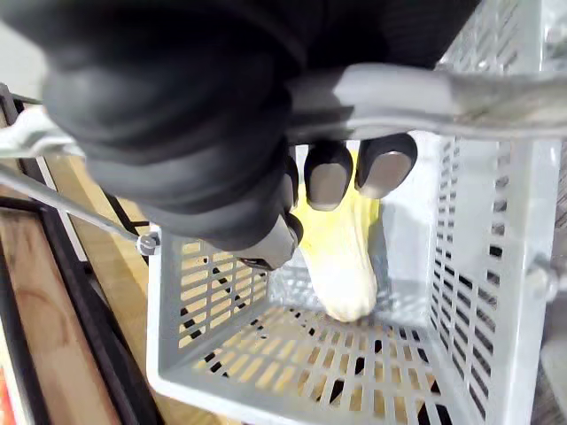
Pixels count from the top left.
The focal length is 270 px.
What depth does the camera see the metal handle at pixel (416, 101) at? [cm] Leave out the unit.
6.4

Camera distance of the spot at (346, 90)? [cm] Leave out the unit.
6.4

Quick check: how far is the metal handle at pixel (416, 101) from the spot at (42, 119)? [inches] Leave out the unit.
4.5

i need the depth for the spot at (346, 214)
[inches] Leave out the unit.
12.2

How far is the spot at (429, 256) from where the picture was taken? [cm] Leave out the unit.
32.9

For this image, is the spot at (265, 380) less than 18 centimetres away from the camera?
no

